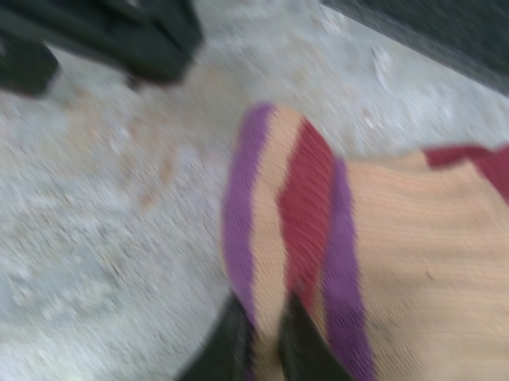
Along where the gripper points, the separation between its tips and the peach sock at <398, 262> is 14 millimeters.
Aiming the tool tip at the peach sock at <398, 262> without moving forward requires 45 millimeters to the right and 5 millimeters up.
